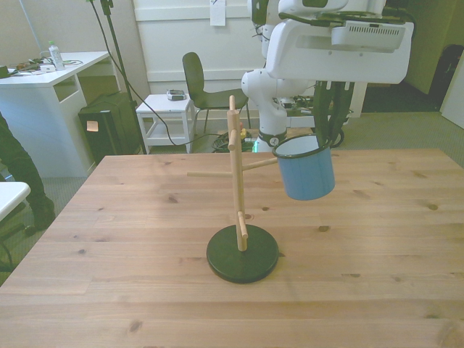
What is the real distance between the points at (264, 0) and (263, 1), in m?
0.003
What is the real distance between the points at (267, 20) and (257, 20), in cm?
2.6
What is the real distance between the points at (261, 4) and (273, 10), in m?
0.037
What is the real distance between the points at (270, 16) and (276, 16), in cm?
1.6
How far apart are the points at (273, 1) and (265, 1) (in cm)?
2.1
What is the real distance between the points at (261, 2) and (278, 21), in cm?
7.3
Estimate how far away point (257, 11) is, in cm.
75.8
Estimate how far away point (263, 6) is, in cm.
74.5
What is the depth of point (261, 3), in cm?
74.2
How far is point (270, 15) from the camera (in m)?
0.766
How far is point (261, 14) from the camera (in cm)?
76.2
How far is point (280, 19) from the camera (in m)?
0.778
